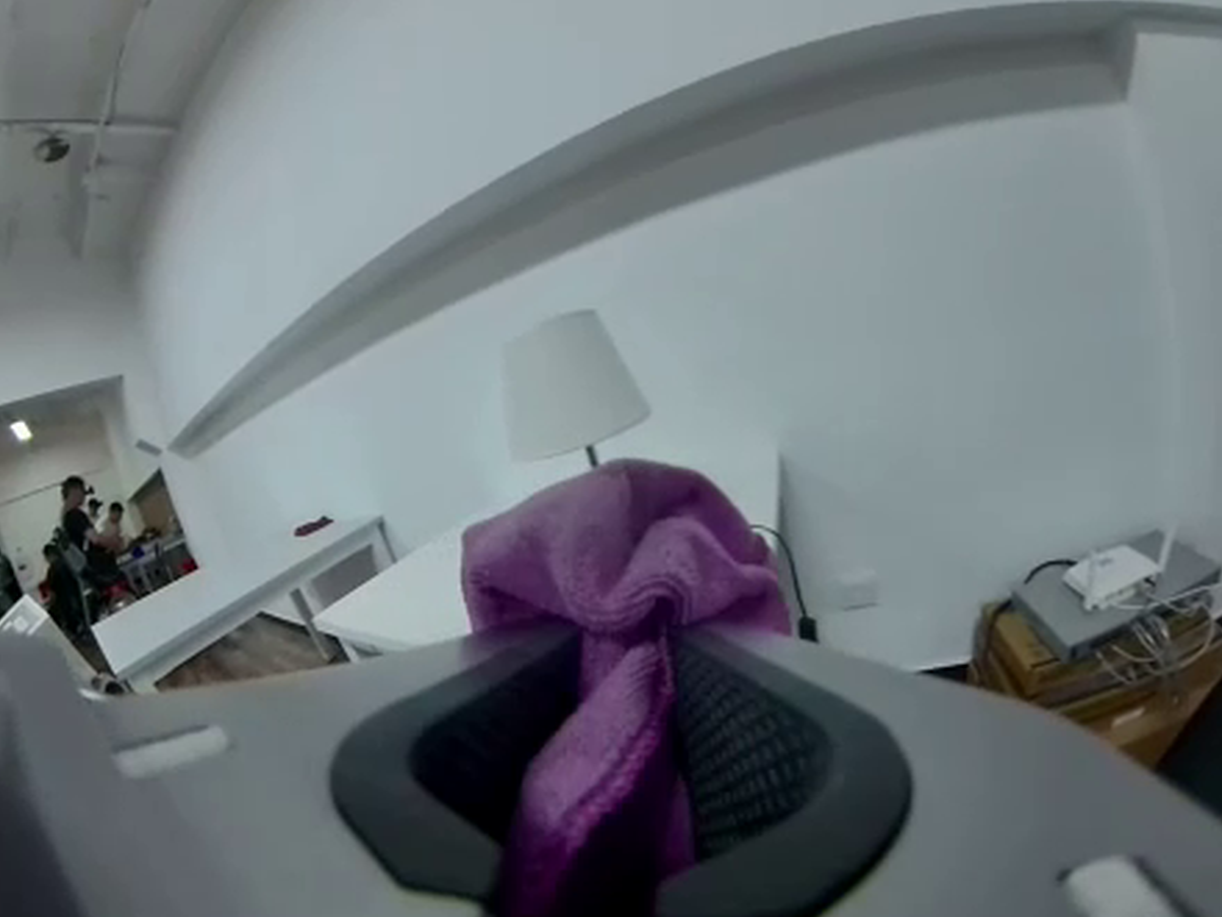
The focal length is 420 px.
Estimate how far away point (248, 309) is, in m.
1.211
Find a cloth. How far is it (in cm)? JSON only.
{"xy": [631, 551], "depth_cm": 9.9}
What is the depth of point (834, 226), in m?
0.684
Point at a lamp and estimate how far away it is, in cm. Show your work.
Position in the image: (570, 387)
Edge pixels: (510, 426), (624, 364)
Apparent span = √((624 − 510)² + (426 − 364)²) = 130 px
Real span ≈ 17.5 cm
Depth = focal length × real span ÷ apparent span = 420 × 17.5 ÷ 130 = 56.5 cm
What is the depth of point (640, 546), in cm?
9.9
